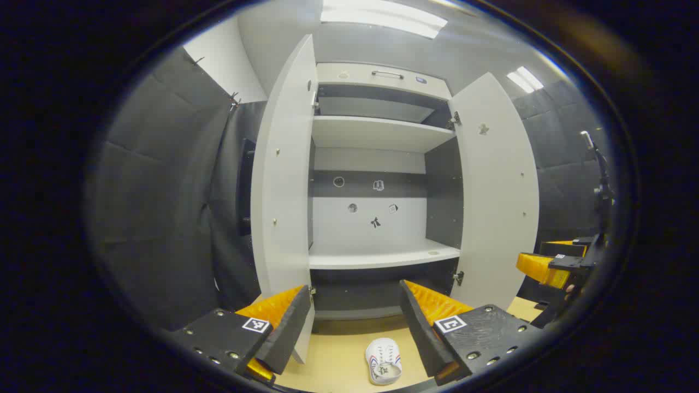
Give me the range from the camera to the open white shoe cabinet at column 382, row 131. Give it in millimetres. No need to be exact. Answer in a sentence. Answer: The camera is separated from the open white shoe cabinet at column 382, row 131 by 572 mm.
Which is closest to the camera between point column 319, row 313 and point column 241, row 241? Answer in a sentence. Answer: Of point column 319, row 313 and point column 241, row 241, the camera is closer to point column 319, row 313.
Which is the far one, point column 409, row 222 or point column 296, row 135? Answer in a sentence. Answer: When point column 409, row 222 and point column 296, row 135 are compared by camera distance, the farther is point column 409, row 222.
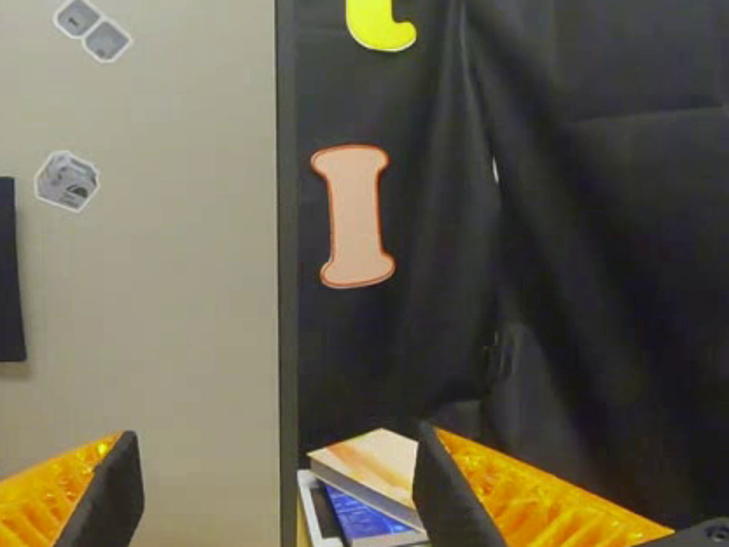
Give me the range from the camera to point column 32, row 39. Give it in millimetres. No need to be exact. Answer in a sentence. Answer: The camera is separated from point column 32, row 39 by 288 mm.
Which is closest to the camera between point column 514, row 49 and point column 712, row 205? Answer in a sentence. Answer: Of point column 514, row 49 and point column 712, row 205, the camera is closer to point column 712, row 205.
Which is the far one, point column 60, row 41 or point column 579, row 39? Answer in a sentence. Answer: When point column 60, row 41 and point column 579, row 39 are compared by camera distance, the farther is point column 579, row 39.
